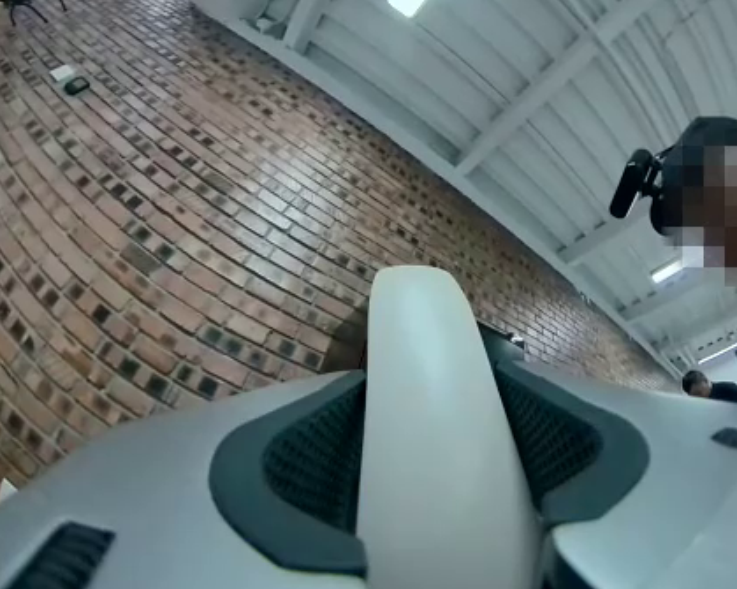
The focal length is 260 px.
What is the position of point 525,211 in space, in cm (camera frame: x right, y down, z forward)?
(140.7, -72.3, 204.2)

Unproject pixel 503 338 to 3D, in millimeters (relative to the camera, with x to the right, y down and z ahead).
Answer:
(331, 121, 615)

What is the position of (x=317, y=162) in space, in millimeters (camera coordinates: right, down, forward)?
(-249, -578, 1112)

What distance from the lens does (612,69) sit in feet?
2.804

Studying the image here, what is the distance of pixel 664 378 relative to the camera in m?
2.884

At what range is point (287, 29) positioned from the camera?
1.254 metres

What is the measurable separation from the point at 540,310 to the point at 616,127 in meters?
1.528

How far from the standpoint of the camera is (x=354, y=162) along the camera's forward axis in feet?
4.041

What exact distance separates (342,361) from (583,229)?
261.5cm

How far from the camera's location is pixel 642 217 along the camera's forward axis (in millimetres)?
1513

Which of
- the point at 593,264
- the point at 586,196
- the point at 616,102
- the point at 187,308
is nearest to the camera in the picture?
the point at 187,308

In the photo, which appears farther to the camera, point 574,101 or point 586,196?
point 586,196

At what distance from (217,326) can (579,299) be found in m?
2.659

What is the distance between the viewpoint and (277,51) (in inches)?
50.07

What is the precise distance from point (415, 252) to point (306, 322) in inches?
23.69

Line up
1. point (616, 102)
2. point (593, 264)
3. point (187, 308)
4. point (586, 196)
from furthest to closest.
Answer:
1. point (593, 264)
2. point (586, 196)
3. point (616, 102)
4. point (187, 308)

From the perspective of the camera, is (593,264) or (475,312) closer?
(475,312)

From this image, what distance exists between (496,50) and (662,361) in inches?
216.36

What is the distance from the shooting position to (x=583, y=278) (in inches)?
88.36

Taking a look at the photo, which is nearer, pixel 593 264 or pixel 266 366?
pixel 266 366

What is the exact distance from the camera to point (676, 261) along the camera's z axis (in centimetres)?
142.1

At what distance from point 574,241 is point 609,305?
3.730 feet

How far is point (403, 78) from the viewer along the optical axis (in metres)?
1.483
